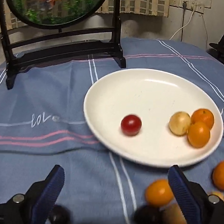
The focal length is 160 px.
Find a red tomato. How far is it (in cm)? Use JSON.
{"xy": [131, 124], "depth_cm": 23.5}
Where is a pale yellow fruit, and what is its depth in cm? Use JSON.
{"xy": [179, 123], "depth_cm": 23.6}
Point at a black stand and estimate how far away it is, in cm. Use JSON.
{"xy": [63, 51], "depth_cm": 42.7}
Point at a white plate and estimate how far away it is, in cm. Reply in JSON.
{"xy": [149, 84], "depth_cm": 34.9}
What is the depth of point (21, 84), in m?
0.37
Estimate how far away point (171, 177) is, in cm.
10.8
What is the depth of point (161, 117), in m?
0.28
